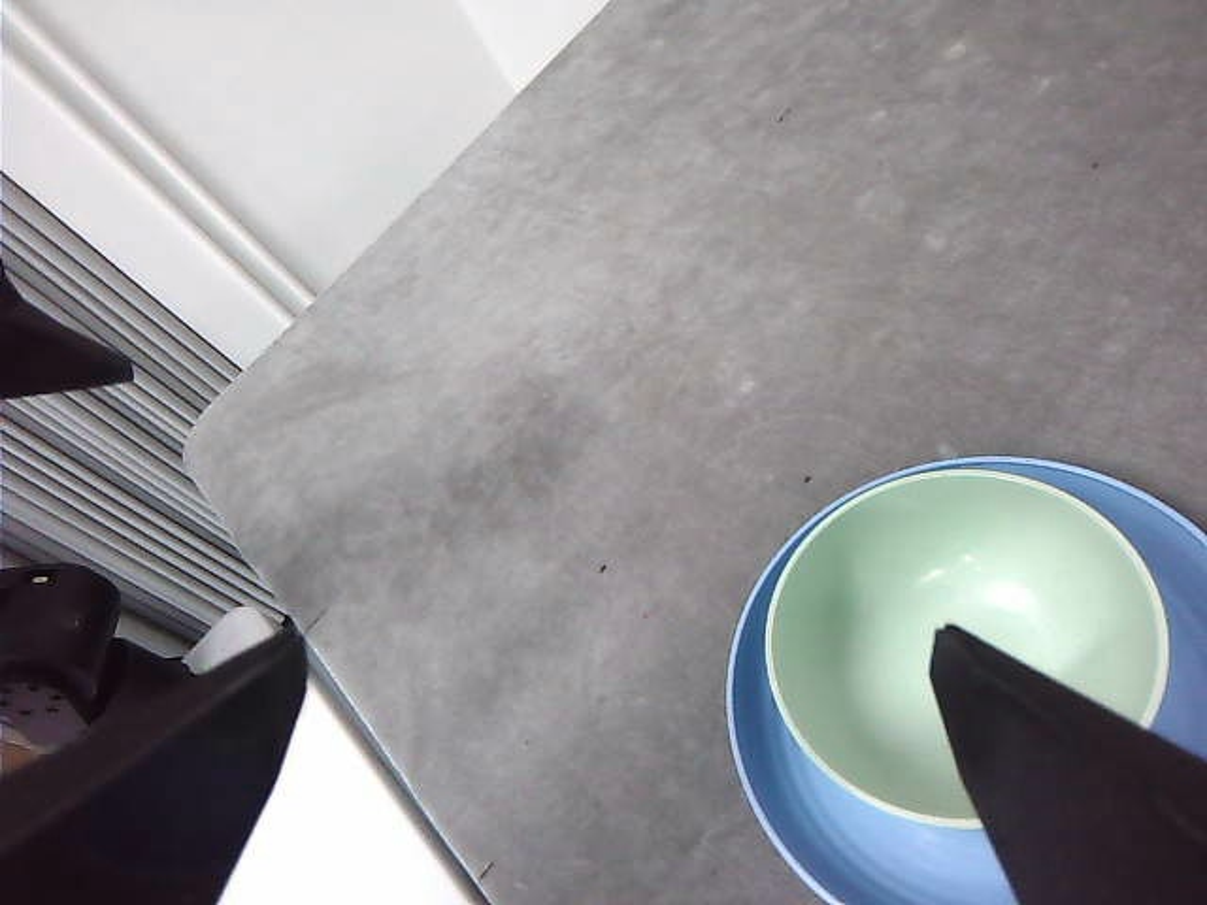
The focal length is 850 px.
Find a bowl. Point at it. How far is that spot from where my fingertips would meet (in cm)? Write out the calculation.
Where the fingertips would meet: at (625, 654), depth: about 12.3 cm
Bowl: at (1000, 555), depth: about 35.6 cm
Ahead = object depth - fingertip depth = 35.6 - 12.3 = 23.3 cm
Right of the fingertips: about 15.8 cm
Down from the fingertips: about 1.4 cm
Distance = sqrt(ahead^2 + right^2 + down^2) = sqrt(23.3^2 + 15.8^2 + 1.4^2) = 28.2 cm
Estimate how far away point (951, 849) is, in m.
0.317
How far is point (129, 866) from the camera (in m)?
0.086
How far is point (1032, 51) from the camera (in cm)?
55.1
